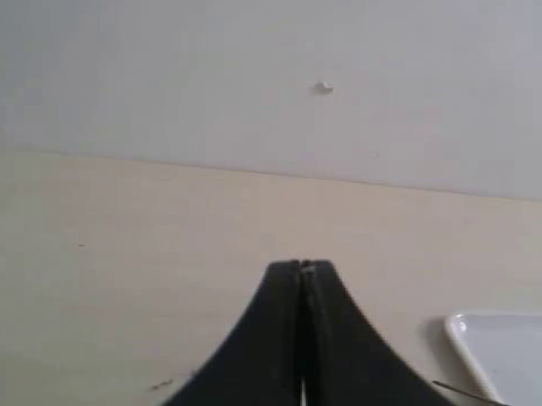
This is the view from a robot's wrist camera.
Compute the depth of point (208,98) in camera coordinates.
Point (208,98) appears at a camera distance of 67.5 cm.

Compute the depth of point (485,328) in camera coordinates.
Point (485,328) appears at a camera distance of 49.9 cm.

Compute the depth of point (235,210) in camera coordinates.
Point (235,210) appears at a camera distance of 63.3 cm.

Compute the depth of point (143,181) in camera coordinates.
Point (143,181) appears at a camera distance of 66.6 cm.

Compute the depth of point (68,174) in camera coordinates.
Point (68,174) appears at a camera distance of 65.3 cm.

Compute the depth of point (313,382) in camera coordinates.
Point (313,382) appears at a camera distance of 8.9 cm.

